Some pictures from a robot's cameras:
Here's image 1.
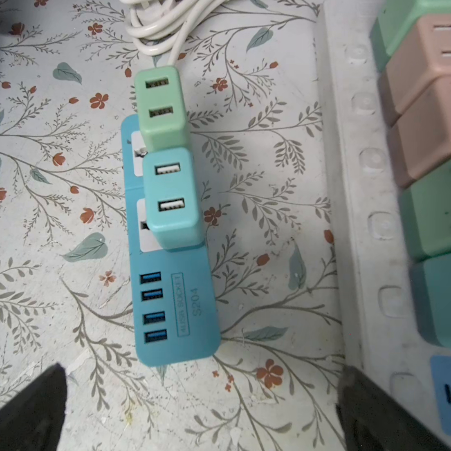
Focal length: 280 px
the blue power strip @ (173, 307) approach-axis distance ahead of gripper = 6.2 cm
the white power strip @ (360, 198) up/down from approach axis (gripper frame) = up by 2.3 cm
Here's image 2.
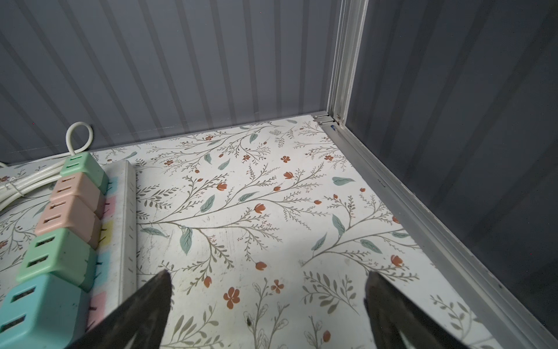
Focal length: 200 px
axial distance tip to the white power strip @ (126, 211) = 13.9 cm
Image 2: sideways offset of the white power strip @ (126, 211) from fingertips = left by 17.6 cm
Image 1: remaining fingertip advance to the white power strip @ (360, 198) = 10.0 cm
